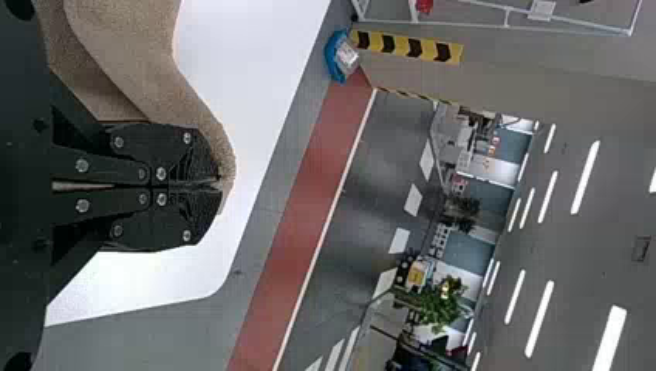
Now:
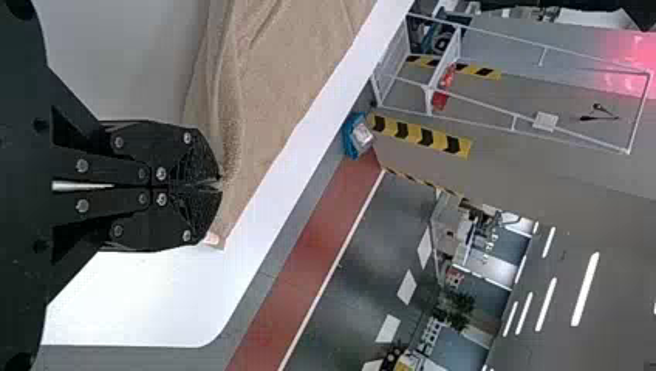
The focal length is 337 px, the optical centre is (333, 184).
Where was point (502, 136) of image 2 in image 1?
[494, 35]
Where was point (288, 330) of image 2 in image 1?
[304, 256]
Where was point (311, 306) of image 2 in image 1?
[322, 232]
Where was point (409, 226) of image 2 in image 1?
[409, 141]
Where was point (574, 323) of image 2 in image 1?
[574, 211]
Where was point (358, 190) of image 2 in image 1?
[351, 114]
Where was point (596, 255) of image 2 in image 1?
[596, 144]
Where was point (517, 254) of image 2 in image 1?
[519, 153]
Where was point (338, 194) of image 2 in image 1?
[331, 121]
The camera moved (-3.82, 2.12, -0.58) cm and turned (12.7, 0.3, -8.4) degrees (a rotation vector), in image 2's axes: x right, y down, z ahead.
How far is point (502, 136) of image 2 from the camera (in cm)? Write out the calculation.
Same point in image 1: (494, 35)
Lens distortion: small
With the camera's turn undone = (494, 35) rotated by (-12.7, -0.3, 8.4) degrees = (496, 140)
Parallax in x = 496 - 502 = -6 px, too small to triangulate
Estimated depth ≈ 218.0 cm
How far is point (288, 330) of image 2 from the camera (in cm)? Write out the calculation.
Same point in image 1: (304, 256)
Lens distortion: small
With the camera's turn undone = (304, 256) rotated by (-12.7, -0.3, 8.4) degrees = (283, 333)
Parallax in x = 283 - 288 = -5 px, too small to triangulate
Estimated depth ≈ 272.5 cm
